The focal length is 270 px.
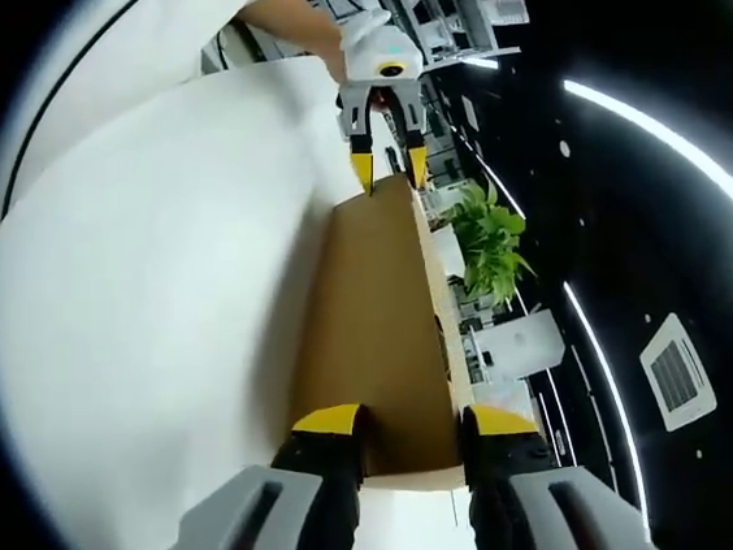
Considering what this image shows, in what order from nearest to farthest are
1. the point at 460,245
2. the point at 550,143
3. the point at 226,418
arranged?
1. the point at 226,418
2. the point at 460,245
3. the point at 550,143

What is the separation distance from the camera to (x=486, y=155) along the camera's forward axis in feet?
15.298

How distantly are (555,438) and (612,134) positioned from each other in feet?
18.367

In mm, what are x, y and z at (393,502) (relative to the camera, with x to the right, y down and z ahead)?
(16, 219, 196)

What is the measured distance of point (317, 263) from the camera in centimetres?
25.3

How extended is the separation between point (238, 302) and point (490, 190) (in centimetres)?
78.1

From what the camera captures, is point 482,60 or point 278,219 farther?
point 482,60

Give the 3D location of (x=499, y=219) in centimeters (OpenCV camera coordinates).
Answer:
(37.1, -16.2, 69.8)

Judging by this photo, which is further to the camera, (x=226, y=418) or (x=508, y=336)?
(x=508, y=336)

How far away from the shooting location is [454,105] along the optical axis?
4.600 m

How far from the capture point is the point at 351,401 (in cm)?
13.2

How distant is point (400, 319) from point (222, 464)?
0.407 feet

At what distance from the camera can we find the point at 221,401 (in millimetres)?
111

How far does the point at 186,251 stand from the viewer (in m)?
0.123

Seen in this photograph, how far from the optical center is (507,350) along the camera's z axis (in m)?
4.633

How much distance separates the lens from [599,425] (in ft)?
9.201

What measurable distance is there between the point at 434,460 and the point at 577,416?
19.579ft

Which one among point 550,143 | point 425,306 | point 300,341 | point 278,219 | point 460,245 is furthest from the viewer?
point 550,143

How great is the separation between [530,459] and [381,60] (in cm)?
29.3

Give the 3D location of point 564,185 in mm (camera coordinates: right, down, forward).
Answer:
(2438, -1177, 2651)

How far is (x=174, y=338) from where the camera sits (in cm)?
10.2

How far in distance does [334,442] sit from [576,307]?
436.4 cm
